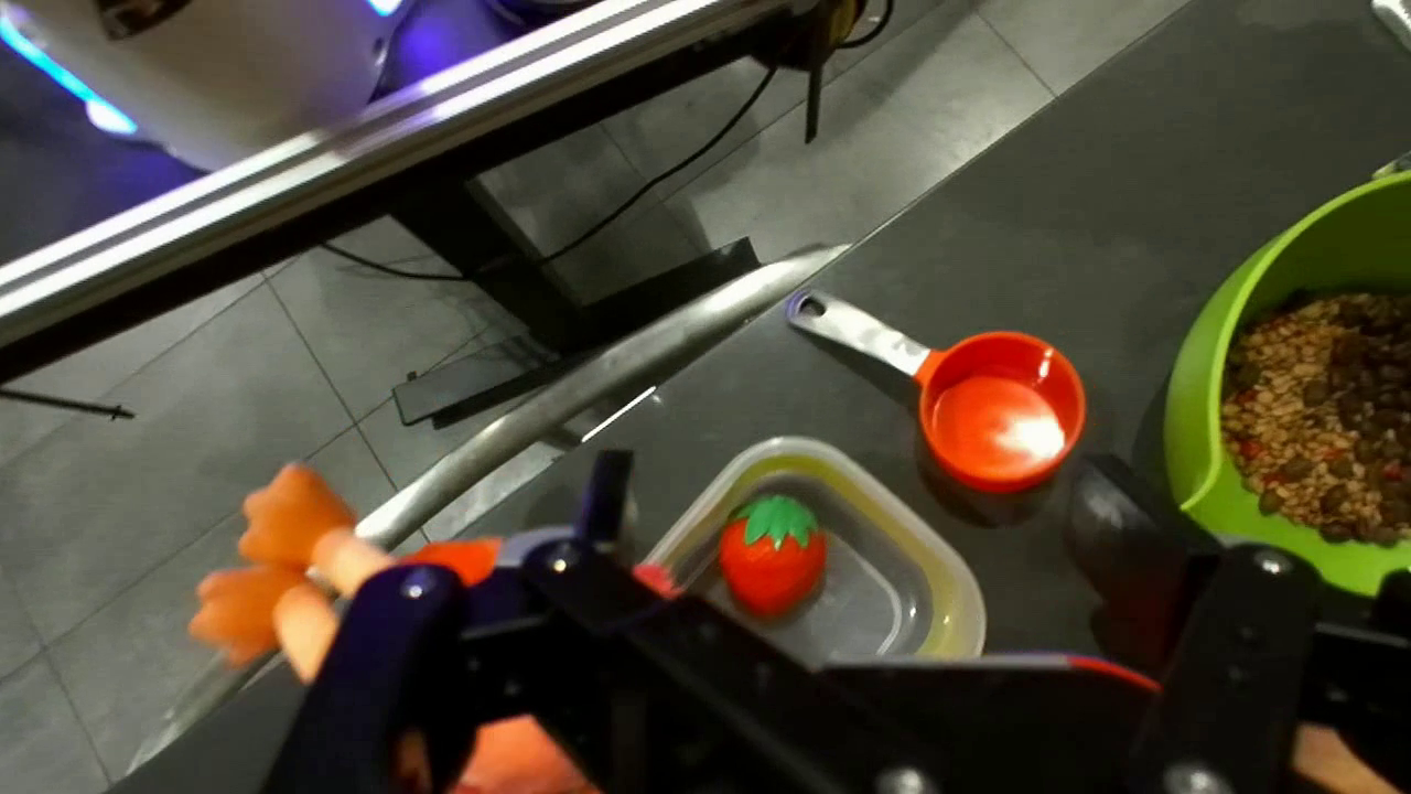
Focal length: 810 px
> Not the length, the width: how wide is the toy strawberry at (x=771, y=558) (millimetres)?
About 44 mm
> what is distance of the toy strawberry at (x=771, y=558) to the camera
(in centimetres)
About 31.4 cm
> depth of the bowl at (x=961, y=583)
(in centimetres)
About 28.5 cm
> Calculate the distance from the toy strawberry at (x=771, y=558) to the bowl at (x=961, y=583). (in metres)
About 0.071 m
